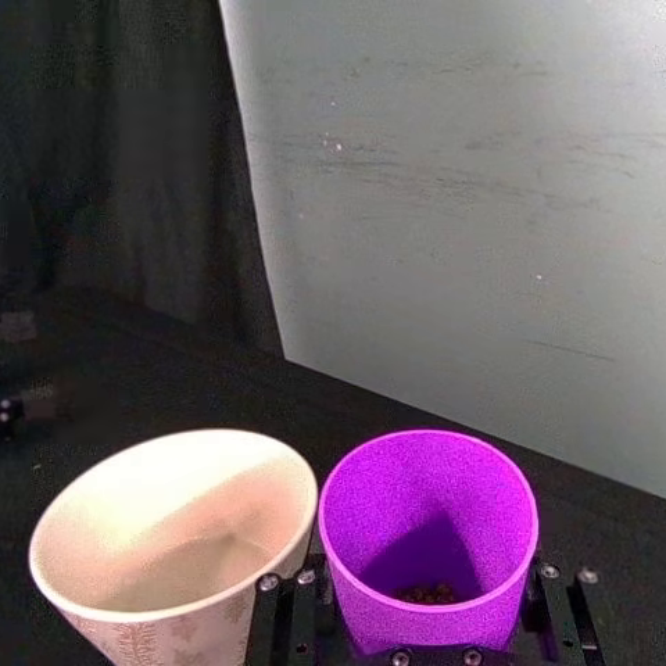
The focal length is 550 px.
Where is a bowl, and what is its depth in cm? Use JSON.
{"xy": [171, 543], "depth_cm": 32.7}
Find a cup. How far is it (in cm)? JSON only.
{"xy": [428, 533], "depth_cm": 16.3}
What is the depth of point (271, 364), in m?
0.575
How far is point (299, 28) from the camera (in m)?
0.788
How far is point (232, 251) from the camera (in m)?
0.874
